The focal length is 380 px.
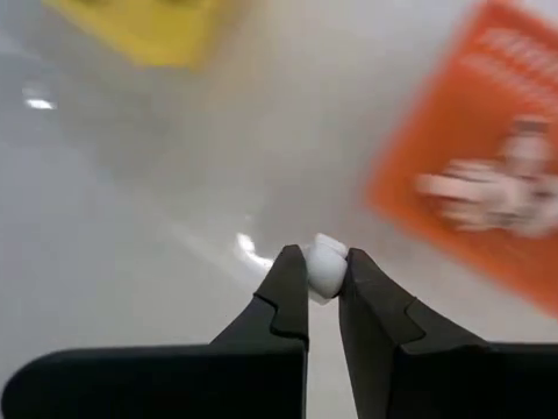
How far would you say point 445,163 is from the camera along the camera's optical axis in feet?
0.727

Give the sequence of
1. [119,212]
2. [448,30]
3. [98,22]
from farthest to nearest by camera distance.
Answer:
[119,212] > [448,30] > [98,22]

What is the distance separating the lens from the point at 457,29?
22.1 centimetres

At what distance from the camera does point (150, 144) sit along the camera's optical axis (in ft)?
0.820

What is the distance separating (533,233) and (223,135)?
194 millimetres

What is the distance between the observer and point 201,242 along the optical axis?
24.8 cm

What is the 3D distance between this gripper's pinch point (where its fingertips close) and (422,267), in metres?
0.143

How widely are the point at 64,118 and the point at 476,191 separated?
0.263m

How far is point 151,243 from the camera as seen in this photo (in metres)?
0.252

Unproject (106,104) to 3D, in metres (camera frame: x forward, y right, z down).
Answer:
(0.253, -0.113, -0.069)

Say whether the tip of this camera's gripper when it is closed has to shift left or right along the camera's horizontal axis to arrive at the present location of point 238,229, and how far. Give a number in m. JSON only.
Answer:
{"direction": "left", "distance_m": 0.042}

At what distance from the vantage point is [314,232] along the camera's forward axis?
238 millimetres

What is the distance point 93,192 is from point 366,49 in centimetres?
19.9

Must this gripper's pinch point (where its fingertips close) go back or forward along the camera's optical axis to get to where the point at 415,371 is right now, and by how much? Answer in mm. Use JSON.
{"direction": "back", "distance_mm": 55}

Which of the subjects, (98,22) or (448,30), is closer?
(98,22)

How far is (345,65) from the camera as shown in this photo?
231 millimetres

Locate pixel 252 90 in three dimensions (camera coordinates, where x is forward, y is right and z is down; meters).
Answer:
(0.240, -0.016, -0.075)

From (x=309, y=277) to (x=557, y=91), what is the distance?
196 mm

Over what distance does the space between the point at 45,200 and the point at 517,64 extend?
0.986 feet

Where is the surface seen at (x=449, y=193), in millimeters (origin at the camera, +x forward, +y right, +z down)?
(208, 96, -9)

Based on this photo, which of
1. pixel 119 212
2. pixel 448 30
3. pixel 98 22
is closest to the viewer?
pixel 98 22

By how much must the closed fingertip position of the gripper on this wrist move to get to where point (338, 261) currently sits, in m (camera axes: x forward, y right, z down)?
(-0.013, -0.001, -0.005)

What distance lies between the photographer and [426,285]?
23.0cm

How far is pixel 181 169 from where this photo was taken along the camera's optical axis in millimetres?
247

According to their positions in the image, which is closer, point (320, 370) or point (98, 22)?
point (98, 22)

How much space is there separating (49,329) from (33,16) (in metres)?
0.210
